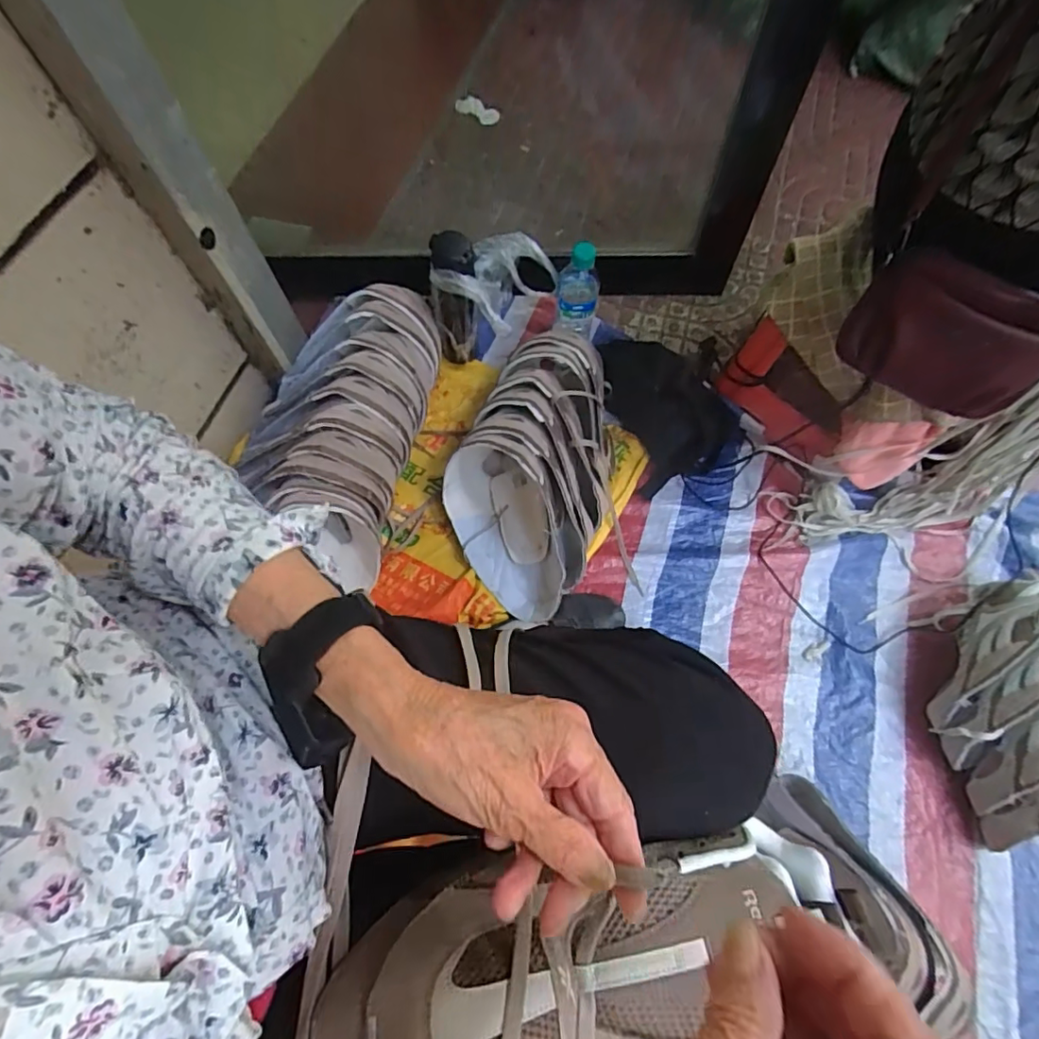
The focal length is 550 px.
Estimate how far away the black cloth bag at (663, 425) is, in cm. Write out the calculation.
Edges: (599, 344), (659, 491)
True size ≈ 26.7 cm
Size in pixels = sqrt((659 - 599)^2 + (491 - 344)^2) = 159 px
Distance from the camera = focal length * true size / size in pixels = 550 * 26.7 / 159 = 92.4 cm
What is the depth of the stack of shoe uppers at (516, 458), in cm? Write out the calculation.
Edges: (602, 365), (481, 579)
True size ≈ 35.3 cm
Size in pixels = sqrt((602 - 481)^2 + (579 - 365)^2) = 246 px
Distance from the camera = focal length * true size / size in pixels = 550 * 35.3 / 246 = 78.9 cm
